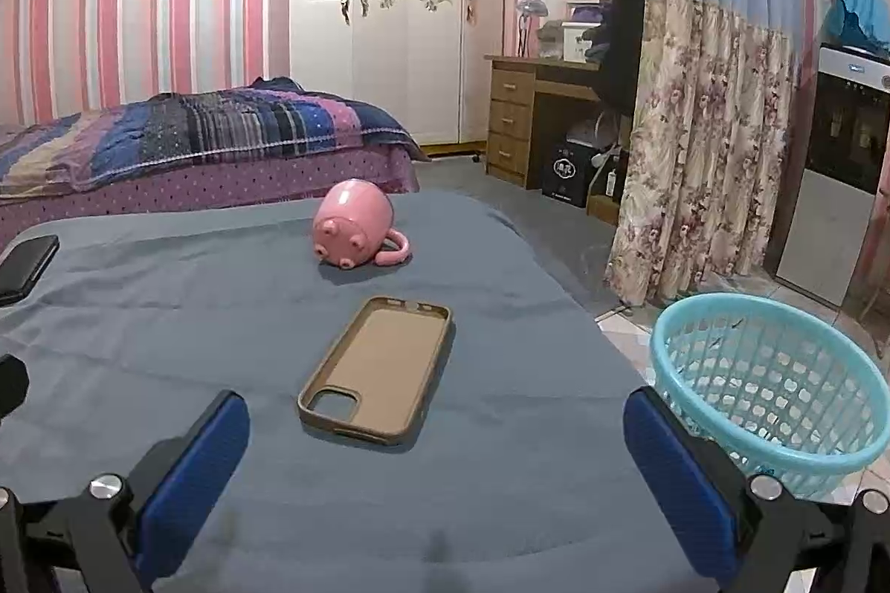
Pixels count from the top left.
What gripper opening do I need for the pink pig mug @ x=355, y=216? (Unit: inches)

around 3.3 inches

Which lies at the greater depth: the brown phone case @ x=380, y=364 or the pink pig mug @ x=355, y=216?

the pink pig mug

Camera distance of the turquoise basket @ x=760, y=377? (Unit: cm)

around 40.3 centimeters

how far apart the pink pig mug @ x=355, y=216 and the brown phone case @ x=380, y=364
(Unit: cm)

around 17.1 centimeters

